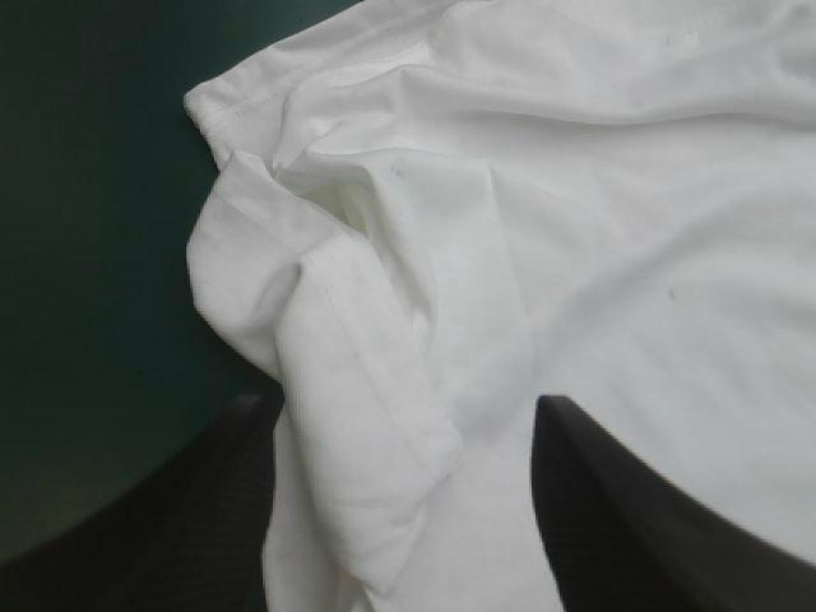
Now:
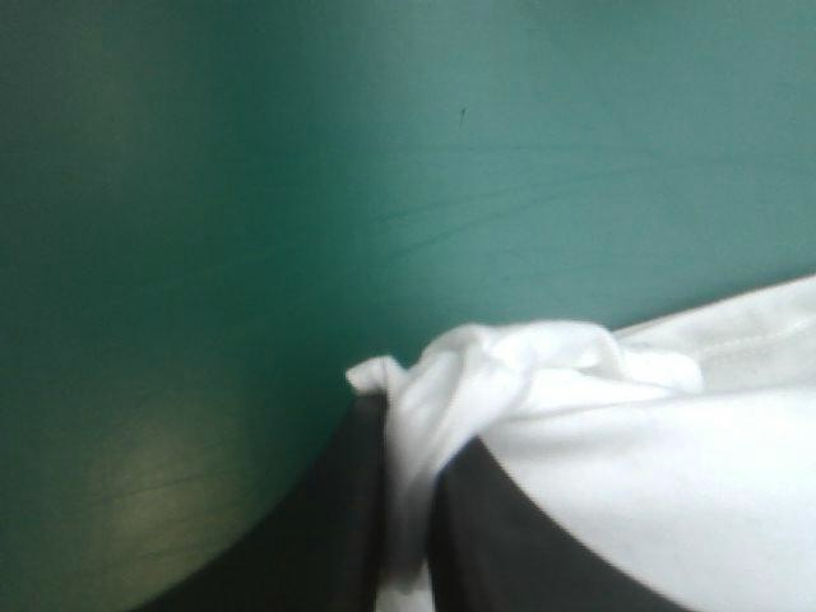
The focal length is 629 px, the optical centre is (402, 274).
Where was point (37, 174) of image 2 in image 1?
[47, 62]
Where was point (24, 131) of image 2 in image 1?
[38, 40]
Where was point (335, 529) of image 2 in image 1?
on the gripper
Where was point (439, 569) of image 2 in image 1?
on the gripper
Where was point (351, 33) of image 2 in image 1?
out of view
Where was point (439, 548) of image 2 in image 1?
on the gripper
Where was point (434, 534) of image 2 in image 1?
on the gripper
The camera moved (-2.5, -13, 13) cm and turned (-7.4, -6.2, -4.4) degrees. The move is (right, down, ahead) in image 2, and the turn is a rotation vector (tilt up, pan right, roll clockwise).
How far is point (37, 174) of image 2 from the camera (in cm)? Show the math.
Same point in image 1: (47, 62)
Lens distortion: small
With the camera's turn undone = (47, 62) rotated by (7.4, 6.2, 4.4) degrees = (135, -44)
Disparity in y = -44 - 174 = -218 px
Pixels from centre = -44 - 274 = -318 px
Depth = (focal length · move down - pixels from centre · move ahead) / disparity = (629 · (-13) - (-318) · 13) / (-218) = (-8177 - (-4134)) / (-218) = -4043 / (-218) = 18.5 cm
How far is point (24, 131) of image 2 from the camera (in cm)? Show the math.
Same point in image 1: (38, 40)
Lens distortion: small
With the camera's turn undone = (38, 40) rotated by (7.4, 6.2, 4.4) degrees = (127, -67)
Disparity in y = -67 - 131 = -198 px
Pixels from centre = -67 - 274 = -341 px
Depth = (focal length · move down - pixels from centre · move ahead) / disparity = (629 · (-13) - (-341) · 13) / (-198) = (-8177 - (-4433)) / (-198) = -3744 / (-198) = 18.9 cm
